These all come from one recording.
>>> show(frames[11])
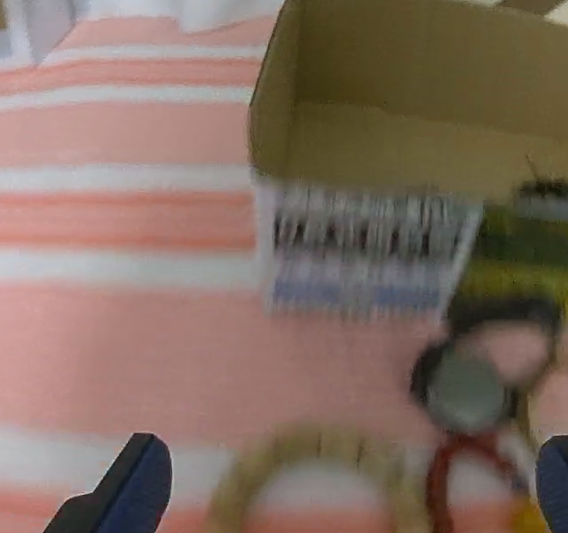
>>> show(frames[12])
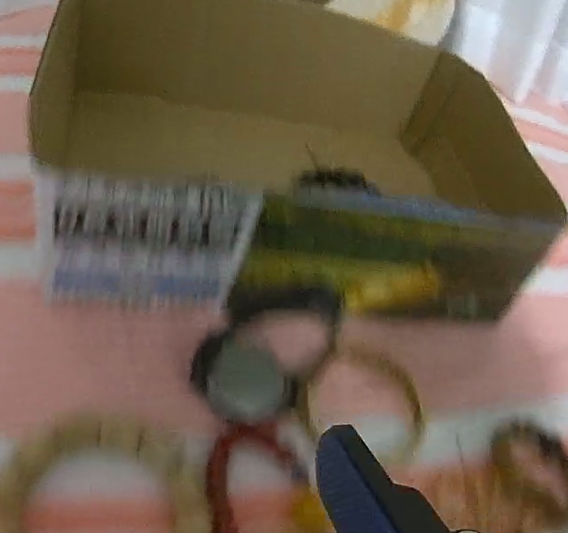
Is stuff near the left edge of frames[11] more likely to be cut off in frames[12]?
yes
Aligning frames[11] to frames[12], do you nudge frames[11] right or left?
left
